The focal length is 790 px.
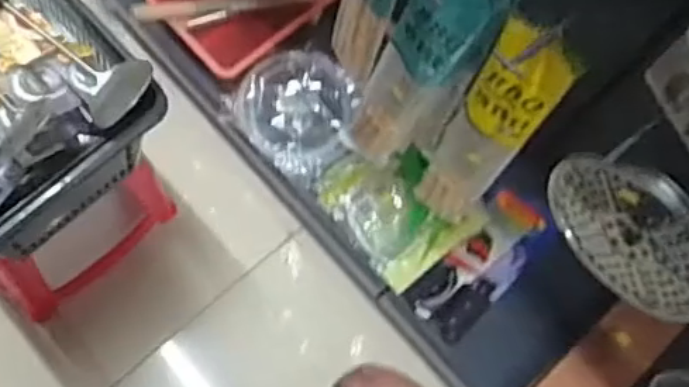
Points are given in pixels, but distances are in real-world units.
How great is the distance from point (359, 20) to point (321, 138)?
1.479 feet

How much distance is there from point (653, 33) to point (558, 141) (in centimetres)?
29.8

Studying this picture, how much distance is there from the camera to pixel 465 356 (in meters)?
1.362

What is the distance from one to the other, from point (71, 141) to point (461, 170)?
50.4cm

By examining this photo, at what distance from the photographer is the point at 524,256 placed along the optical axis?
144.6 centimetres

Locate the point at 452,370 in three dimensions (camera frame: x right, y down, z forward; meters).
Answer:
(0.176, 0.298, 1.371)

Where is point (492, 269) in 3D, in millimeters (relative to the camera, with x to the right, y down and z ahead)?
(246, 129, 1392)

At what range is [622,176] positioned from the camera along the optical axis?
83.6 centimetres

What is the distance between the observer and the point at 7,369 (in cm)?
154.2

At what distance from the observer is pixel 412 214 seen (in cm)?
138.1

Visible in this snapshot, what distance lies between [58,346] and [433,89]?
0.847m

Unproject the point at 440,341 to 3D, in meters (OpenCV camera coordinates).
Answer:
(0.156, 0.249, 1.373)

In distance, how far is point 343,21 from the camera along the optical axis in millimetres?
1080

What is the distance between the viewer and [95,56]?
98.3 centimetres

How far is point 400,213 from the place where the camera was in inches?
54.52

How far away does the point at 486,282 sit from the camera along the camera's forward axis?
1388 millimetres
